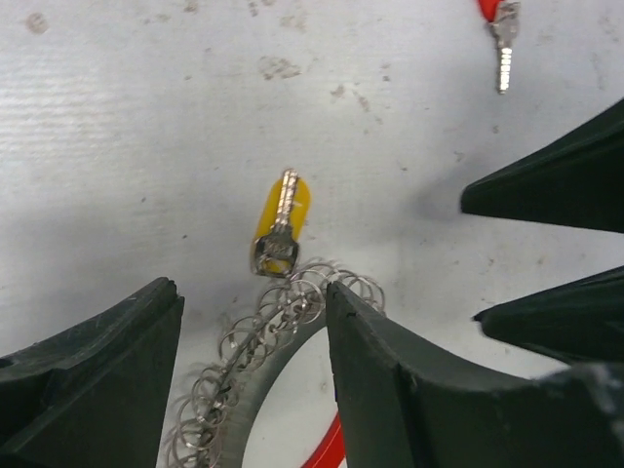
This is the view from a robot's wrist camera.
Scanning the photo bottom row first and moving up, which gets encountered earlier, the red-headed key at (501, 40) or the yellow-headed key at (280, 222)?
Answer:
the yellow-headed key
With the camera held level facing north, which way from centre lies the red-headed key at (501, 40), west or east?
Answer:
east
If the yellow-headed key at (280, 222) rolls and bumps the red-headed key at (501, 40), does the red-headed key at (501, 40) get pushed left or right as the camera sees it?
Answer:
right
